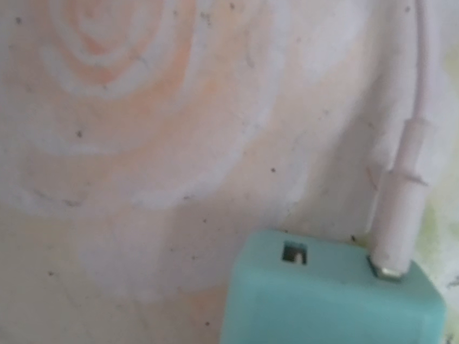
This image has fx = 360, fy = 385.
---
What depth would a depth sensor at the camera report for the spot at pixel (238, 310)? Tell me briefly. The spot at pixel (238, 310) sits about 6.4 cm away.
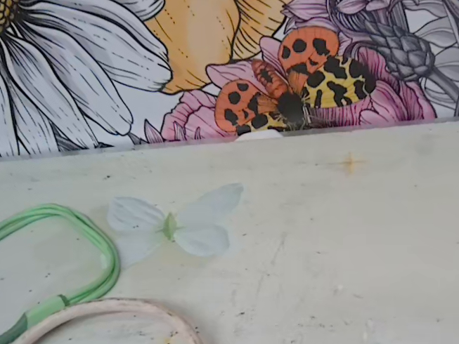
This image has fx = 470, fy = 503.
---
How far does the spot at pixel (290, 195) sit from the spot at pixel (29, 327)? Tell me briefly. That's roughly 18.4 cm.
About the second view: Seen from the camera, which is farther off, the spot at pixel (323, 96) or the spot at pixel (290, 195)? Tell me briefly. the spot at pixel (323, 96)
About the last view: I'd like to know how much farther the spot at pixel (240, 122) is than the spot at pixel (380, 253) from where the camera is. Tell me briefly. It's 20.4 cm deeper.
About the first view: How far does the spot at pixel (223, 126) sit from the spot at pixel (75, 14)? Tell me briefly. Roughly 3.7 cm in a straight line.
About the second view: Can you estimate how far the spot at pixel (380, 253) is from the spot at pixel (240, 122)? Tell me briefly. About 23.7 cm apart.
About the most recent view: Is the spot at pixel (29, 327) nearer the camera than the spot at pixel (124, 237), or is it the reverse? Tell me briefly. Pretty sure it's the spot at pixel (29, 327).
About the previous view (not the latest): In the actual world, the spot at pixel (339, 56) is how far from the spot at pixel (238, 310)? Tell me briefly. Best guess: 5.2 cm.
